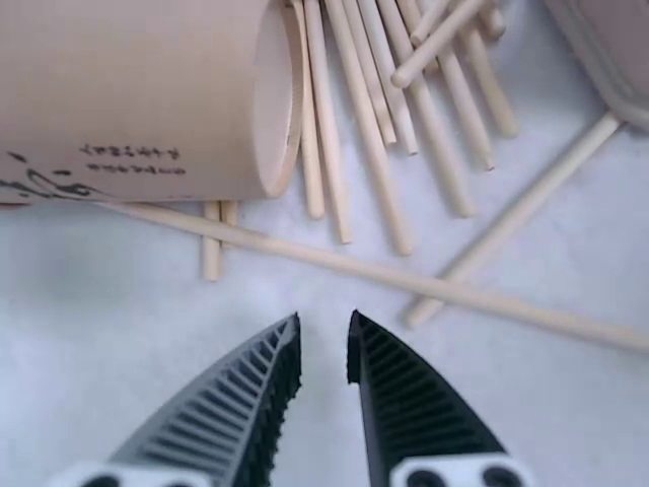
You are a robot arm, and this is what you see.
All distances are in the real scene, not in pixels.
How far is pixel <239, 118> located from pixel <532, 79>?
~11.9 cm
How much larger is the depth of pixel <158, 287> than that of pixel <140, 151>?
Estimated 6.8 cm.
How far away from the viewer does pixel <602, 201> sit?
It's 16.5 cm away.
what is distance of pixel <492, 206> to the camera
The depth is 16.9 cm.
